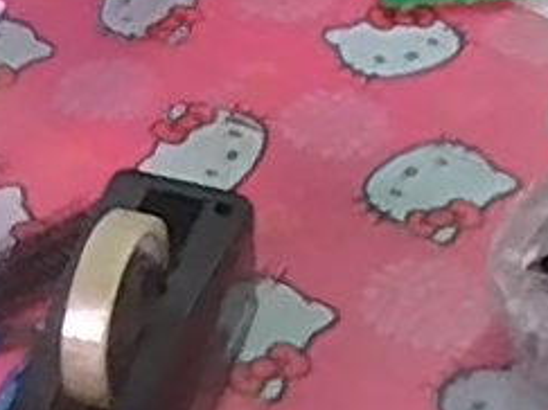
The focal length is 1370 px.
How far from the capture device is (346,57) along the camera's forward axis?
3.079ft

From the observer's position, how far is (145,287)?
65.2 cm

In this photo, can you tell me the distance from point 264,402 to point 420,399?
80 mm

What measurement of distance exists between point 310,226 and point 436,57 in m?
0.185

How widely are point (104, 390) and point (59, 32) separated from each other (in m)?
0.401

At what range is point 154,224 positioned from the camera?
662 millimetres

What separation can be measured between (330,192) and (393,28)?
173 millimetres

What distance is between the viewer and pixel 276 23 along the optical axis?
96.8 centimetres

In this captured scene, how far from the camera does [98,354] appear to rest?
2.052 feet

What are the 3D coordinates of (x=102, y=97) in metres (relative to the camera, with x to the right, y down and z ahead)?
(-0.113, -0.071, 0.905)

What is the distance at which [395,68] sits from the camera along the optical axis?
0.931 meters

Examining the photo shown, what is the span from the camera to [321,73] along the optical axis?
36.44 inches

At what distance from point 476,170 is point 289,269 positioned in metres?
0.139

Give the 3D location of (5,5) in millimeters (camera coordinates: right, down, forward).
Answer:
(-195, -146, 987)

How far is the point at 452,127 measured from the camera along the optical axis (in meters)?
0.881

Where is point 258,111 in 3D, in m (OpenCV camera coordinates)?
(-0.011, -0.061, 0.895)

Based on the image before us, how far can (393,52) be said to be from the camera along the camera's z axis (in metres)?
0.940
